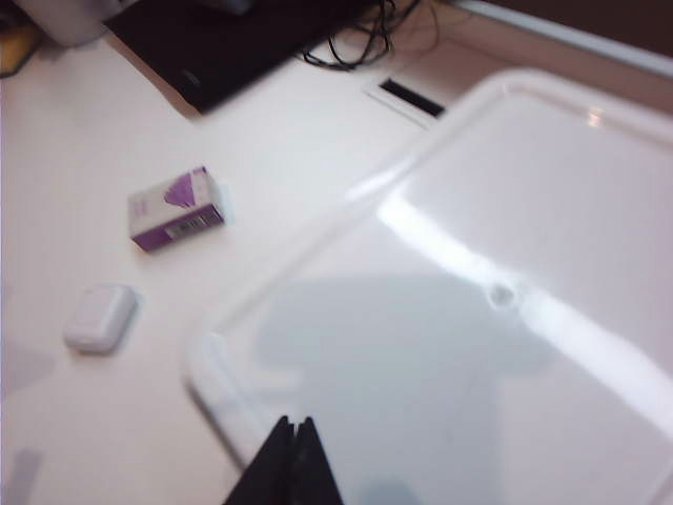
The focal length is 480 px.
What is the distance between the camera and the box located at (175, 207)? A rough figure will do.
Approx. 41 centimetres.
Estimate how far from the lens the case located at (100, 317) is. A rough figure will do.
Approx. 36 centimetres.
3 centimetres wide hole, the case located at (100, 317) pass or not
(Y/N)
N.
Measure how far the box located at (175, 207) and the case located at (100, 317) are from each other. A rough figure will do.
Approx. 11 centimetres.
